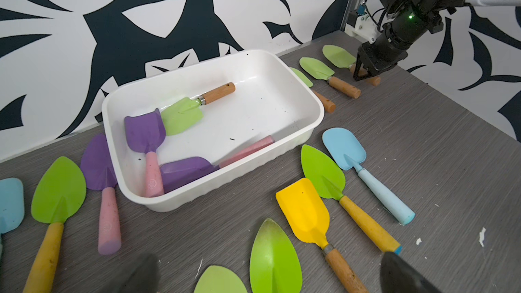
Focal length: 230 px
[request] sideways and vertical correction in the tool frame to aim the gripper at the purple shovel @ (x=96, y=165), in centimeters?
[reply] Go 29.0 cm to the left and 13.1 cm down.
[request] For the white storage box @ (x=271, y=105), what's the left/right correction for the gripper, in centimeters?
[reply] 1.9 cm to the right.
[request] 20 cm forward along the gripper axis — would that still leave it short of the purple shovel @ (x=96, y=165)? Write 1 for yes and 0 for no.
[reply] 1
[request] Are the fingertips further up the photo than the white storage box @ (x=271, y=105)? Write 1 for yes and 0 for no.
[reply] 0.
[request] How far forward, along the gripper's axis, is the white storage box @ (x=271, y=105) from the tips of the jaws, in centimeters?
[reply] The white storage box @ (x=271, y=105): 42.8 cm.
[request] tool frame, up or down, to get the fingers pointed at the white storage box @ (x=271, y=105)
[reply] It's down.
